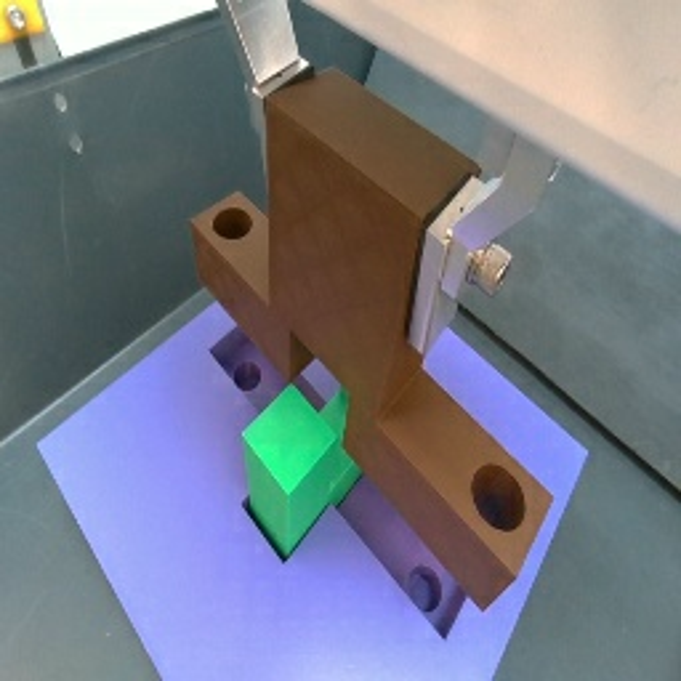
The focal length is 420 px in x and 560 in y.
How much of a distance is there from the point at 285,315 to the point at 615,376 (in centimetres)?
28.7

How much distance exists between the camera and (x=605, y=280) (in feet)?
1.071

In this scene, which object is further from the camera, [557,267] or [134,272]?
[557,267]

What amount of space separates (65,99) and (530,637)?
0.377m

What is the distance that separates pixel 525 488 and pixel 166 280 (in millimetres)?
291

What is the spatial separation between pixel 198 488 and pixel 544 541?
0.621ft

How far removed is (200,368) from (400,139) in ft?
0.596

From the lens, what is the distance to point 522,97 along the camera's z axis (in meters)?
0.070

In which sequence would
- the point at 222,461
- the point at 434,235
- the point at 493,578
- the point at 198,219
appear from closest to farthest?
the point at 434,235 < the point at 493,578 < the point at 198,219 < the point at 222,461

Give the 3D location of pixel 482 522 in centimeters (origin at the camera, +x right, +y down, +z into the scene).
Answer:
(5.0, 4.6, 13.7)

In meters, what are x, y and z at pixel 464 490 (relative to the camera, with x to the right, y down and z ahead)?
(0.045, 0.039, 0.142)

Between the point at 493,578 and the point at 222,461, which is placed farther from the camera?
the point at 222,461

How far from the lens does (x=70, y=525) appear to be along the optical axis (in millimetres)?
256

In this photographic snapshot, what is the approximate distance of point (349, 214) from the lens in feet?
0.389

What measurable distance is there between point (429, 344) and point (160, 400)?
179mm

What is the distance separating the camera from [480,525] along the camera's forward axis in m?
0.137

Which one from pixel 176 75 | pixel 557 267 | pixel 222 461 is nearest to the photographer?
pixel 222 461

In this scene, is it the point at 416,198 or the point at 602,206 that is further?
the point at 602,206

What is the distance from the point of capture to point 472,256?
0.344 feet

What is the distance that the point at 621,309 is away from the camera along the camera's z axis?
1.055 feet

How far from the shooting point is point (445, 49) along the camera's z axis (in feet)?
0.249

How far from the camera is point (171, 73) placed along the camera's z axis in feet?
0.956

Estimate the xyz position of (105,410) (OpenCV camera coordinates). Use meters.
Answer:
(-0.131, 0.031, 0.238)
